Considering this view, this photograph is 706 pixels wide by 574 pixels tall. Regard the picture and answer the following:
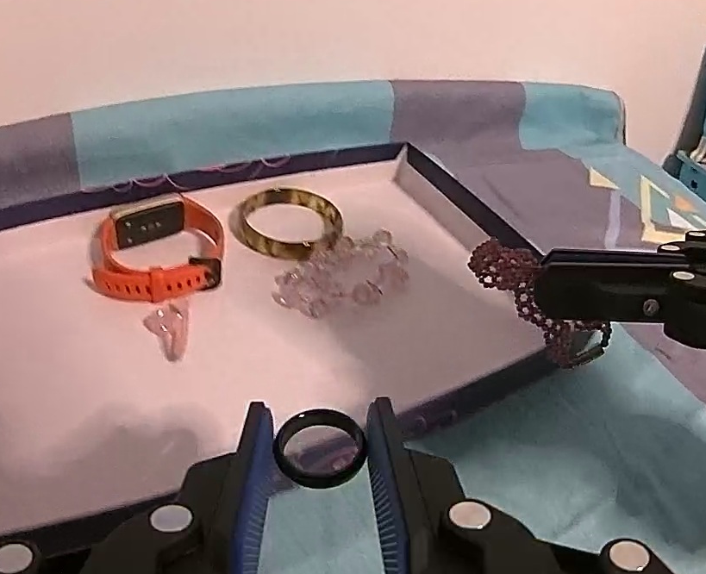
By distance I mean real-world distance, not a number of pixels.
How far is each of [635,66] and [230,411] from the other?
69.5 centimetres

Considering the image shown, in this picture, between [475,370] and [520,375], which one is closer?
[520,375]

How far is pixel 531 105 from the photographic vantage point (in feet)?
1.69

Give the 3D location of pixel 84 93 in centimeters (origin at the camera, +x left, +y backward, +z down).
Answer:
(17.8, -30.6, -13.0)

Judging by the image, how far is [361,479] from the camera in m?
0.20

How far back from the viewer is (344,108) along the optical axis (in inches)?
15.89

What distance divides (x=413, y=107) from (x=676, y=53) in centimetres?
53.4

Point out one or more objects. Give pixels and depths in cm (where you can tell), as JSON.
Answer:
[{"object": "gold-brown bangle", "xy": [291, 221]}, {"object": "clear bead bracelet", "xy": [343, 277]}, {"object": "black ring", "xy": [319, 447]}, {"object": "orange watch", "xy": [158, 252], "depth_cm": 27.4}]

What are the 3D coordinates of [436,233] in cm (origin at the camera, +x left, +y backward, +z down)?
(-5.3, -33.3, -3.4)

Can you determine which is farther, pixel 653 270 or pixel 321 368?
pixel 321 368

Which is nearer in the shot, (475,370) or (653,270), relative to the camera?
(653,270)

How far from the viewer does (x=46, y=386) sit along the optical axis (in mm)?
197

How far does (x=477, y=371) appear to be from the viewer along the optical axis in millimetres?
250

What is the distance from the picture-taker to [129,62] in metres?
0.31

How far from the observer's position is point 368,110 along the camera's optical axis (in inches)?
16.37

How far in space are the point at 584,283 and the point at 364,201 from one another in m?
0.21

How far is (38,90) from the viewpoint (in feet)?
0.94

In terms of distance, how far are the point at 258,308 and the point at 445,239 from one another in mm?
135
